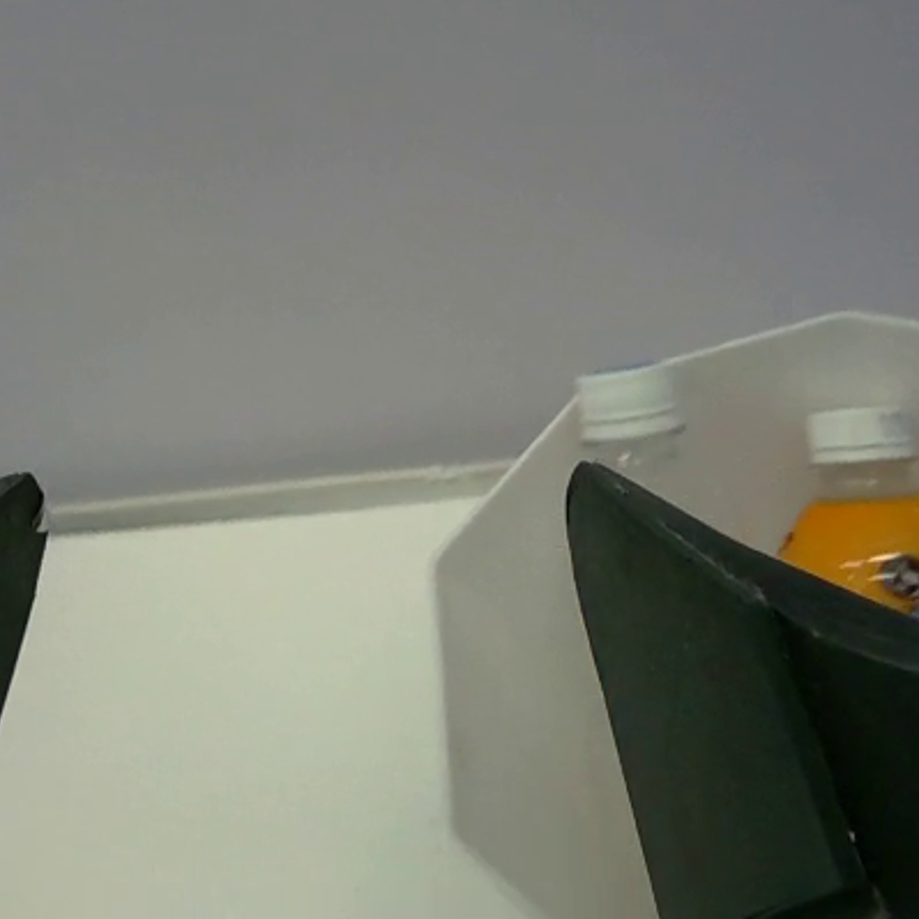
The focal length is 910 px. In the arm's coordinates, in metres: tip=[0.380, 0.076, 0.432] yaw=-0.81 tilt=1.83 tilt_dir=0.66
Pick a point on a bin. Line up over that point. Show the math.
Bin: at (540, 798)
Where the gripper would land: (524, 870)
Gap right in the picture ≈ 0.005 m
Gap up in the picture ≈ 0.023 m
Picture right, in the arm's axes = (cos(yaw), sin(yaw)) = (cos(-0.81), sin(-0.81)) = (0.689, -0.724)
Picture up, in the arm's axes = (-sin(yaw), cos(yaw)) = (0.724, 0.689)
Move = gap right * picture right + gap up * picture up = 0.005 * (0.689, -0.724) + 0.023 * (0.724, 0.689) = (0.020, 0.012) m
Target = tip + move = (0.380, 0.076) + (0.020, 0.012) = (0.400, 0.088) m
Length of the move = sqrt(0.020^2 + 0.012^2) = 0.023 m
Lined up already (within 0.02 m)? 0.023 >= 0.02, so no
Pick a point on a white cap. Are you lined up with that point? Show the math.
White cap: at (871, 434)
Where the gripper would land: (524, 870)
Gap right in the picture ≈ 0.134 m
Gap up in the picture ≈ 0.120 m
Picture right, in the arm's axes = (cos(yaw), sin(yaw)) = (cos(-0.81), sin(-0.81)) = (0.689, -0.724)
Picture up, in the arm's axes = (-sin(yaw), cos(yaw)) = (0.724, 0.689)
Move = gap right * picture right + gap up * picture up = 0.134 * (0.689, -0.724) + 0.120 * (0.724, 0.689) = (0.179, -0.014) m
Target = tip + move = (0.380, 0.076) + (0.179, -0.014) = (0.559, 0.062) m
Length of the move = sqrt(0.179^2 + (-0.014)^2) = 0.180 m
Lined up (within 0.02 m)? 0.180 >= 0.02, so no
